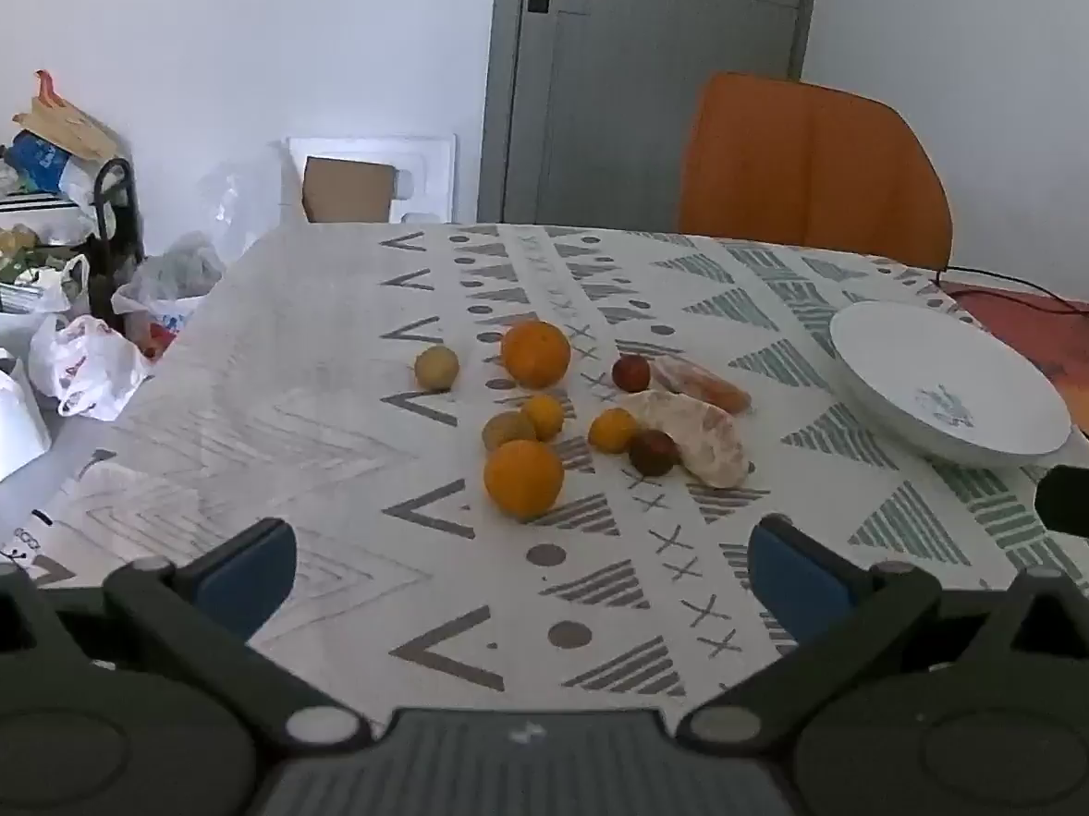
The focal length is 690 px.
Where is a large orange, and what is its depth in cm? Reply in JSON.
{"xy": [535, 352], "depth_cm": 41.3}
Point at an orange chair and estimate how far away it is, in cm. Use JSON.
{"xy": [811, 165], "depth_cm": 93.8}
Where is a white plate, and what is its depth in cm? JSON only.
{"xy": [949, 396], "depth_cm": 45.5}
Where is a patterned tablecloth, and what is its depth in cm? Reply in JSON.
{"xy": [312, 392], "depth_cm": 39.4}
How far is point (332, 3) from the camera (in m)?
1.537
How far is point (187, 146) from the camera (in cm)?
166.1
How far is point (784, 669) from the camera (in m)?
0.068
